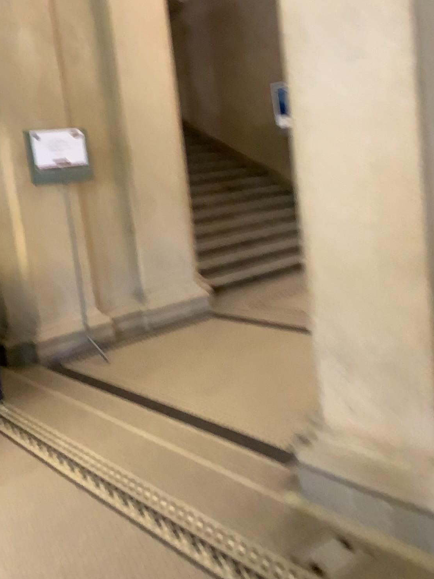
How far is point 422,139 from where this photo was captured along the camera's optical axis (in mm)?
1969

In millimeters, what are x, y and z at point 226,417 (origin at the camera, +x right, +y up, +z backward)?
(54, -719, -3579)

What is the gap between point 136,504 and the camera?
2757 millimetres

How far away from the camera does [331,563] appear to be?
223cm

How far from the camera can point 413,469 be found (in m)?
2.25

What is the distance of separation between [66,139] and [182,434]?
8.24 feet

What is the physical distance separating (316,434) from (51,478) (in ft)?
4.50

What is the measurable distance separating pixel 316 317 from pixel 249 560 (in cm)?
92

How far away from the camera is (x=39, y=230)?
16.2 ft

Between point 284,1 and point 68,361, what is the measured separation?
3.46 meters

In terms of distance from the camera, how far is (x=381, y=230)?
2.15 metres

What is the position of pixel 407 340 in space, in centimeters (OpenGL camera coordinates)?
(66, -18, -218)

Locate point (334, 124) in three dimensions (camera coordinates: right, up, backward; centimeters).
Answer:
(41, 58, -219)

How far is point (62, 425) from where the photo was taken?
12.3ft

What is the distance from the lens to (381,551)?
89.1 inches

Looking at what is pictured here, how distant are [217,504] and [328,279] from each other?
108cm

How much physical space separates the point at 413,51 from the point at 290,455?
6.29ft

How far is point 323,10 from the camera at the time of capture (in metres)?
2.13
